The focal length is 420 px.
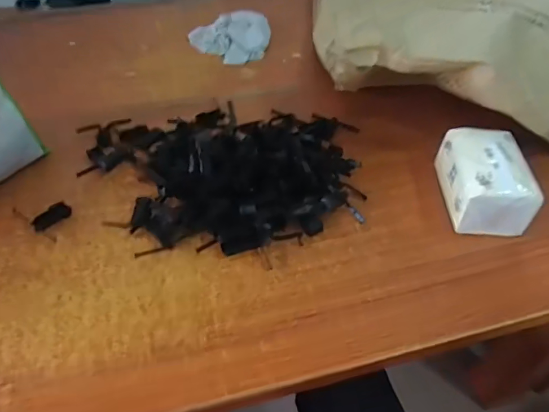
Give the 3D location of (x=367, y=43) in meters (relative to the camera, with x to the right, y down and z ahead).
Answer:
(0.126, -0.221, 0.580)

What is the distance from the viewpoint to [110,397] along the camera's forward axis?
39.2 cm

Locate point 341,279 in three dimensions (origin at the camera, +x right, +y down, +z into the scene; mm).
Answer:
(79, 87, 502)

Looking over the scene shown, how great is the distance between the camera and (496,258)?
534 mm

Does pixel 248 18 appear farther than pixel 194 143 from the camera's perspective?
Yes

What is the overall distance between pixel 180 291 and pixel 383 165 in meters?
0.34

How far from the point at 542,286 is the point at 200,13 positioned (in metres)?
0.89

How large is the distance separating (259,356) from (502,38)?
546 millimetres

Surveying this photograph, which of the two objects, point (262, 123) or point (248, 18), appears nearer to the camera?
point (262, 123)

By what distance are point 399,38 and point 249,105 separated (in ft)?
0.90

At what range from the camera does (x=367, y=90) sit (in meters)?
0.73

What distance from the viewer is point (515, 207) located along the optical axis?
511 mm

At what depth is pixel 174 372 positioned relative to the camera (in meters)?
0.41

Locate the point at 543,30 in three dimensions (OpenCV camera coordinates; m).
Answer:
(0.402, -0.262, 0.638)

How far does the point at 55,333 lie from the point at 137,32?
728 millimetres

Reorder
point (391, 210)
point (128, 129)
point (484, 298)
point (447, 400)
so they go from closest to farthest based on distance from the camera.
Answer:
point (484, 298)
point (391, 210)
point (128, 129)
point (447, 400)

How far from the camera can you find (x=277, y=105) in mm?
742

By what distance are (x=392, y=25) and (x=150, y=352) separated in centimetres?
52.3

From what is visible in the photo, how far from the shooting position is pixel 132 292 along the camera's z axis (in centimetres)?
47.4

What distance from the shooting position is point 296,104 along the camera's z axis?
2.420 ft

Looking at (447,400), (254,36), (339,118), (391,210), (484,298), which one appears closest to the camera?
(484,298)

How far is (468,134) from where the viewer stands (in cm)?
57.0
